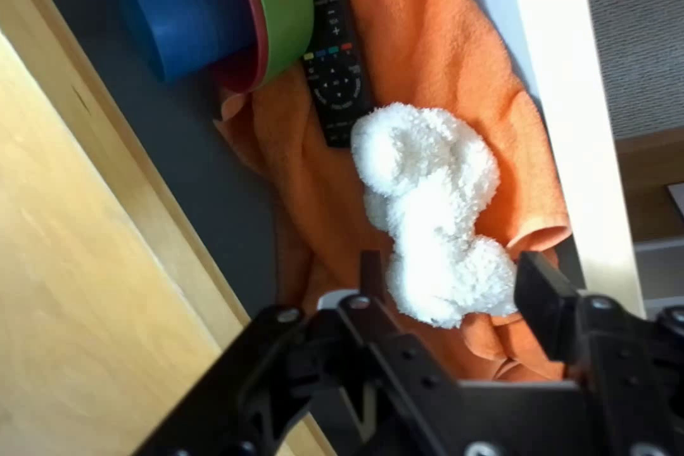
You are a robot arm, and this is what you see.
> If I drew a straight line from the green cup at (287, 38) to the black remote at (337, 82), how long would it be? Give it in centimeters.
Best guess: 6.0 cm.
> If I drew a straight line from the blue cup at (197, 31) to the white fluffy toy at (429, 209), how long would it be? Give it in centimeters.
Best guess: 19.2 cm.
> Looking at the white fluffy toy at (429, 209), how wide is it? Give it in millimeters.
I'd put it at 90 mm.
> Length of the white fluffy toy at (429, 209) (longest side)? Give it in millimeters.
around 154 mm
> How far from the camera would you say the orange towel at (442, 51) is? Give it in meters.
Estimated at 0.343 m.
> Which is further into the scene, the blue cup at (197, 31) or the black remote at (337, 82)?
The black remote is further away.
